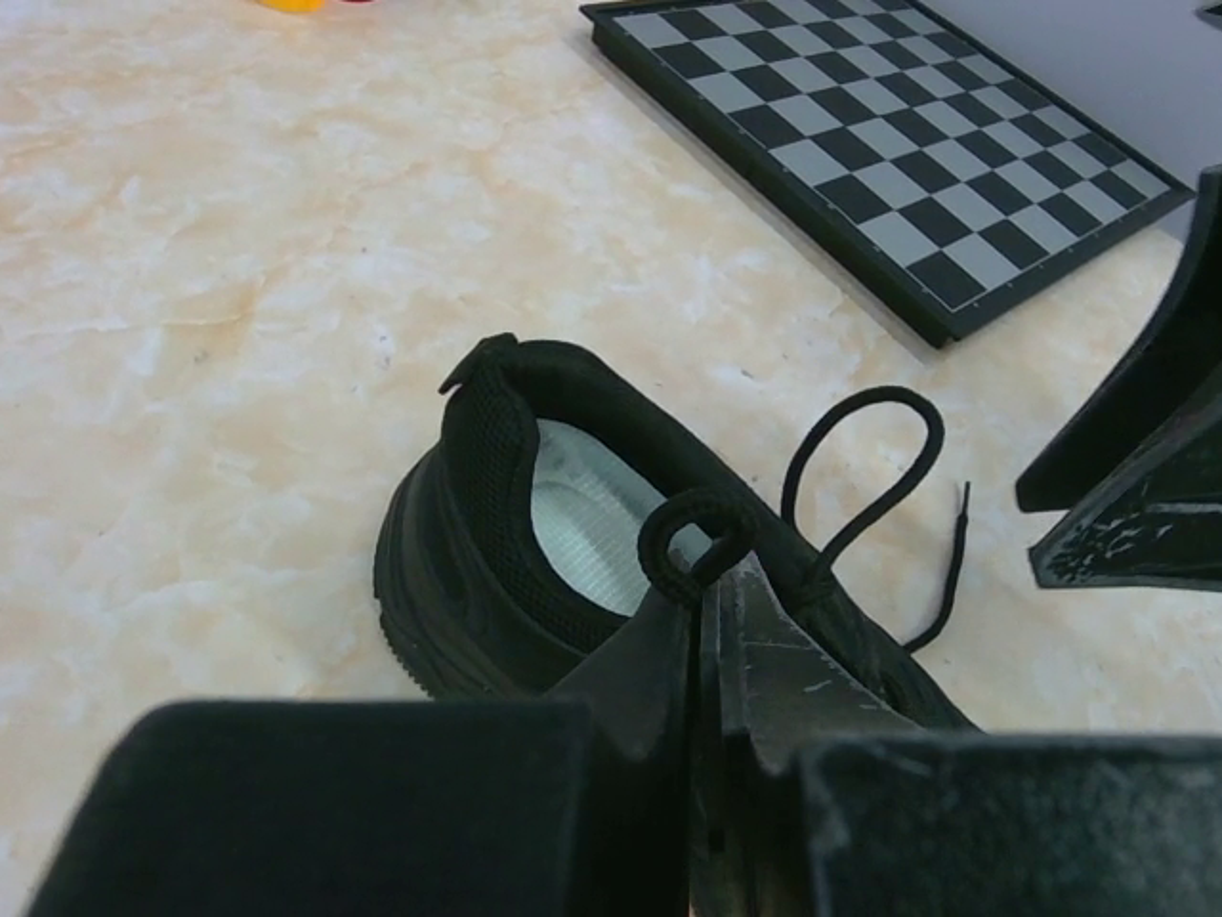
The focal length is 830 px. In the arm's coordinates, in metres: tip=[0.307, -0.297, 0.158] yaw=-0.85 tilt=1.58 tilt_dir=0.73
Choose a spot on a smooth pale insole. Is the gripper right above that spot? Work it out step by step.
Smooth pale insole: pixel (594, 501)
Going straight down, the gripper lands at: (600, 812)
Error right in the image ≈ -0.018 m
Error up in the image ≈ 0.057 m
Image right, in the arm's axes = (cos(yaw), sin(yaw)) = (cos(-0.85), sin(-0.85)) = (0.660, -0.751)
Image up, in the arm's axes = (-sin(yaw), cos(yaw)) = (0.751, 0.660)
Move = error right × image right + error up × image up = -0.018 × (0.660, -0.751) + 0.057 × (0.751, 0.660) = (0.031, 0.051) m
Target = tip + move = (0.307, -0.297) + (0.031, 0.051) = (0.338, -0.246) m
Length of the move = √(0.031² + 0.051²) = 0.060 m
Lined up (within 0.02 m)? 0.060 ≥ 0.02, so no
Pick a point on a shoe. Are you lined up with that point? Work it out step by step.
Shoe: pixel (510, 583)
Going straight down, the gripper lands at: (600, 812)
Error right in the image ≈ -0.036 m
Error up in the image ≈ 0.023 m
Image right, in the arm's axes = (cos(yaw), sin(yaw)) = (cos(-0.85), sin(-0.85)) = (0.660, -0.751)
Image up, in the arm's axes = (-sin(yaw), cos(yaw)) = (0.751, 0.660)
Move = error right × image right + error up × image up = -0.036 × (0.660, -0.751) + 0.023 × (0.751, 0.660) = (-0.006, 0.042) m
Target = tip + move = (0.307, -0.297) + (-0.006, 0.042) = (0.301, -0.255) m
Length of the move = √((-0.006)² + 0.042²) = 0.042 m
Lined up (within 0.02 m)? 0.042 ≥ 0.02, so no
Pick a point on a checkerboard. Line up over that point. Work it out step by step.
Checkerboard: pixel (959, 186)
Going straight down, the gripper lands at: (600, 812)
Error right in the image ≈ 0.182 m
Error up in the image ≈ 0.374 m
Image right, in the arm's axes = (cos(yaw), sin(yaw)) = (cos(-0.85), sin(-0.85)) = (0.660, -0.751)
Image up, in the arm's axes = (-sin(yaw), cos(yaw)) = (0.751, 0.660)
Move = error right × image right + error up × image up = 0.182 × (0.660, -0.751) + 0.374 × (0.751, 0.660) = (0.401, 0.110) m
Target = tip + move = (0.307, -0.297) + (0.401, 0.110) = (0.708, -0.187) m
Length of the move = √(0.401² + 0.110²) = 0.416 m
Lined up already (within 0.02 m)? 0.416 ≥ 0.02, so no
